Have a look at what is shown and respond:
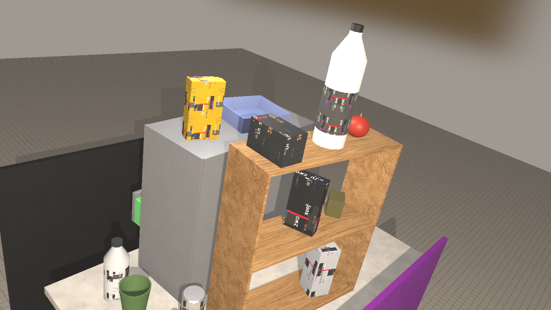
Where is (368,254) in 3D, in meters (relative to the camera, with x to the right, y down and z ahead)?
(0.363, 0.392, 1.645)

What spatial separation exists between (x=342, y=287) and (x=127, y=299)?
70.4 cm

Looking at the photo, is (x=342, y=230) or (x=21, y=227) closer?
(x=342, y=230)

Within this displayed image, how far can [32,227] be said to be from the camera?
1475 mm

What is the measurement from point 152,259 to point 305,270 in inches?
19.43

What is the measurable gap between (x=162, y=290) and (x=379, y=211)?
71.4 centimetres

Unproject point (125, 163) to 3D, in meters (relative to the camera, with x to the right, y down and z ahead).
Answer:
(-0.592, 0.035, 1.651)

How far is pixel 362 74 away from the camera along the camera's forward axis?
3.360 feet

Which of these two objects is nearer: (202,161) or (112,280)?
(202,161)

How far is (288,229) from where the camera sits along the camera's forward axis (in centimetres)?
121.4

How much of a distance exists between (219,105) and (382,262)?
93.4cm

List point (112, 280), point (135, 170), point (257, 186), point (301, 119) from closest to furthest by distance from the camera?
point (257, 186) → point (112, 280) → point (301, 119) → point (135, 170)

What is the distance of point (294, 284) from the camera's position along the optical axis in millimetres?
1414

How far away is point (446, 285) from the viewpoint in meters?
2.558

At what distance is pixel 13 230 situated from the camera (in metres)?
1.429

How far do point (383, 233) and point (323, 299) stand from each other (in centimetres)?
54.2

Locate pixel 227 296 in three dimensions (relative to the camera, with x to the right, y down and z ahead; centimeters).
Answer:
(-13.1, 38.4, 113.7)

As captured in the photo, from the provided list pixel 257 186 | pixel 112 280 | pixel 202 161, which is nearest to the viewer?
pixel 257 186

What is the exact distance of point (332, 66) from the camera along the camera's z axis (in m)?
1.021

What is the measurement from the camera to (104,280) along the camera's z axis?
3.932 feet

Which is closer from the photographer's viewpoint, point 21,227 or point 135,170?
point 21,227

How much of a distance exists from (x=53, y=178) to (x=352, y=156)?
1041 millimetres

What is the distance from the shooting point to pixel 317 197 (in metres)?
1.151
